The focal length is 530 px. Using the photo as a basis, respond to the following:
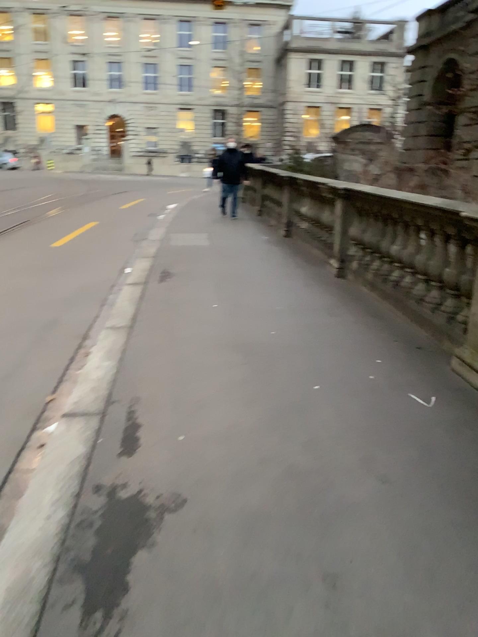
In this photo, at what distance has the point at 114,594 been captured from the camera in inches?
70.2

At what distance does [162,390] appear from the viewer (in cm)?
331

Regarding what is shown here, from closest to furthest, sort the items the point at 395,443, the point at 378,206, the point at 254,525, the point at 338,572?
the point at 338,572 < the point at 254,525 < the point at 395,443 < the point at 378,206

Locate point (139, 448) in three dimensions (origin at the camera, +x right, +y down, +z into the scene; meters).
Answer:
(-0.50, 0.69, 2.67)

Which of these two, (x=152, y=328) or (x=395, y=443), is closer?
(x=395, y=443)

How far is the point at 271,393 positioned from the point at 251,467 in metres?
0.81

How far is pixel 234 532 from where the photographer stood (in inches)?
82.0

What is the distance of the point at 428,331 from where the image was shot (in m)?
4.16

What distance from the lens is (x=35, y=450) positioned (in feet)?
9.07

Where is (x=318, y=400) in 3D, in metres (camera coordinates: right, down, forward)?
(0.49, 0.54, 3.16)

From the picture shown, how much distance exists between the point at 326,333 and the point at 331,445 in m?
1.66

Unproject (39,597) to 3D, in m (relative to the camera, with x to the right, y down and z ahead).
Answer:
(-0.67, 0.97, 1.78)

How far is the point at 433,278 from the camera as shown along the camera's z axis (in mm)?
4320

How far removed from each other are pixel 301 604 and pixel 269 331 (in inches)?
106

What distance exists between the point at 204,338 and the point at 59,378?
3.68 ft

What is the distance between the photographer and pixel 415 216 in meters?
4.39

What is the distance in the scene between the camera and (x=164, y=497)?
7.51 feet

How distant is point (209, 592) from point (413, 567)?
740mm

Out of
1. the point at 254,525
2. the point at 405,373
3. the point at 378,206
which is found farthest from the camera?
the point at 378,206

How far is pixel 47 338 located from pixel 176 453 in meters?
2.22

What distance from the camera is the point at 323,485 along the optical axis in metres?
2.36

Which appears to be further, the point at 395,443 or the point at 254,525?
the point at 395,443

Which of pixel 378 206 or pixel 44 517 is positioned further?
pixel 378 206
